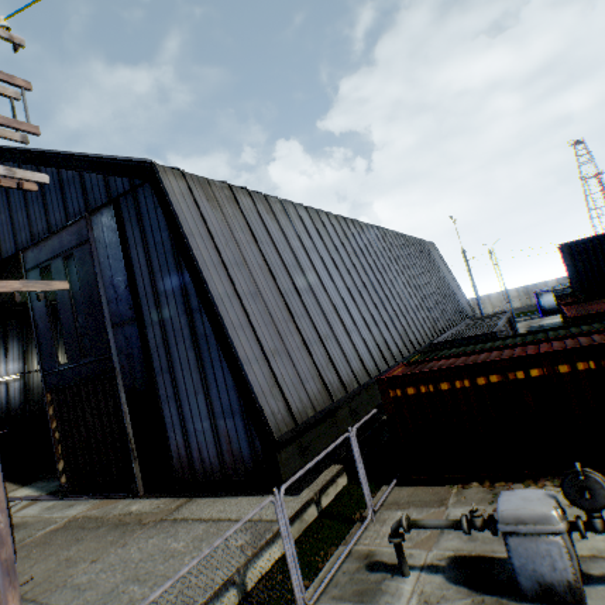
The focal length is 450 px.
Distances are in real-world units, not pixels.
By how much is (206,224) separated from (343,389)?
8.26 m

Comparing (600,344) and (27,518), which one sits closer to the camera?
(600,344)

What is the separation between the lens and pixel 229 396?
14.0m

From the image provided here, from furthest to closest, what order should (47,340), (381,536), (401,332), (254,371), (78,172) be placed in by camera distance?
(401,332)
(47,340)
(78,172)
(254,371)
(381,536)

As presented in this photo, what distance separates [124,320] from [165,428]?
4074 mm

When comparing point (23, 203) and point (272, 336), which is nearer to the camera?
point (272, 336)

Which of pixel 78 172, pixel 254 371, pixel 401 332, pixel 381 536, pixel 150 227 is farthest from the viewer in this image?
pixel 401 332

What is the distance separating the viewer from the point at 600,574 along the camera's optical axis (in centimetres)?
801

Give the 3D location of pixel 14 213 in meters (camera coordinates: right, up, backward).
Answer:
(-12.85, 3.97, -18.58)

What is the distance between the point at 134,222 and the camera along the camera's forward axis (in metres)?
15.4

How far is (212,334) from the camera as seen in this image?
14118 mm

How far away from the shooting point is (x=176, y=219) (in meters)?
14.0

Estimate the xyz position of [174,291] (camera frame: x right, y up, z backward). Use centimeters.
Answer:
(-434, 40, -1472)

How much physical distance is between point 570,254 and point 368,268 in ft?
34.1

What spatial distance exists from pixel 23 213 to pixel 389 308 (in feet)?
67.9

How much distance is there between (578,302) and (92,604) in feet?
83.0

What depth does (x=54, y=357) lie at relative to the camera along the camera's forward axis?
17.5 metres

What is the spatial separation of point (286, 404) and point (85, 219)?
10.2 m

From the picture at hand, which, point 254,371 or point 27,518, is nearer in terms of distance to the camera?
point 254,371

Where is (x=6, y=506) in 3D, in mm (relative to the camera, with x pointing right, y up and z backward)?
(-2876, -1978, -4163)

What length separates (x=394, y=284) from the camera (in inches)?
1271

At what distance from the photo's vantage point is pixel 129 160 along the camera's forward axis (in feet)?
48.6

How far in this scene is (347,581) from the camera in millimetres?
9067
